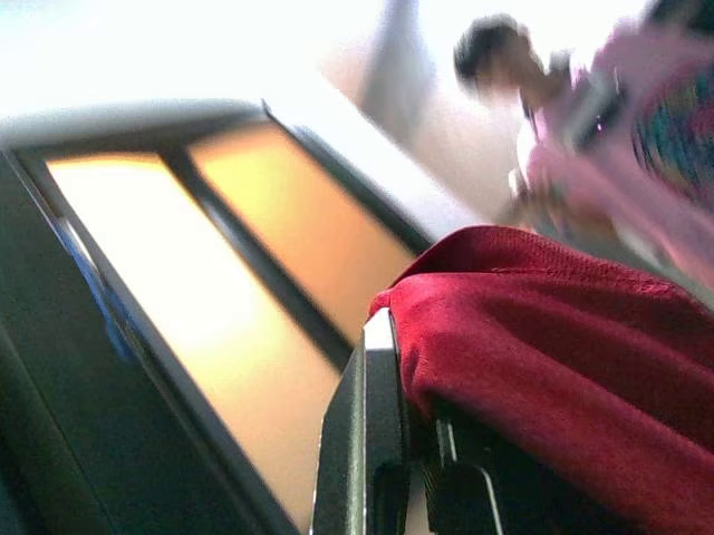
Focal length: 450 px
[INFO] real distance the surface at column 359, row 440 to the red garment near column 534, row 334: 39 mm
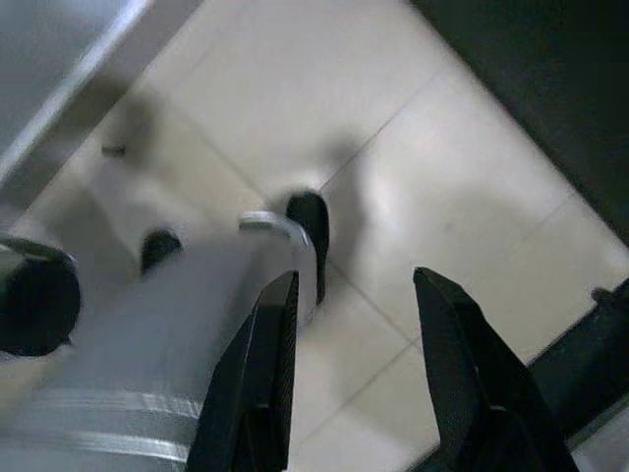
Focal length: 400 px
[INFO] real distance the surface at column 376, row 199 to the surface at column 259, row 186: 181 mm
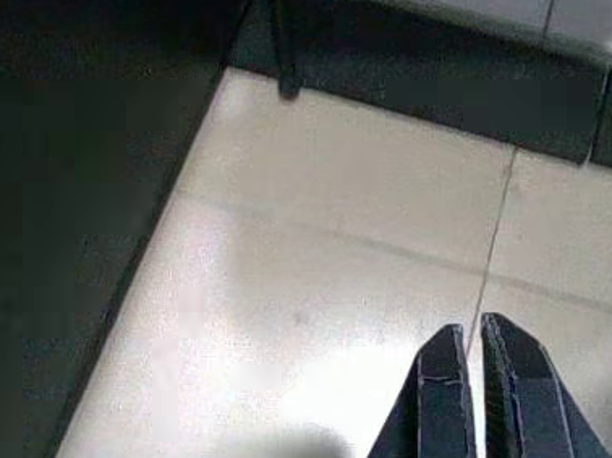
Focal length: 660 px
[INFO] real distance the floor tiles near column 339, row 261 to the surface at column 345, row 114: 178 mm
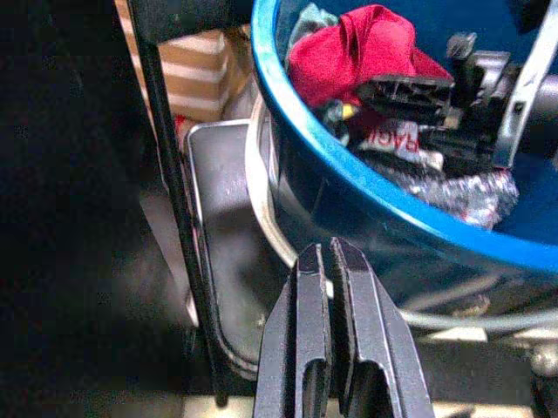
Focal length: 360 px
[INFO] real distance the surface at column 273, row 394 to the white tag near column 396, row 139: 294 mm
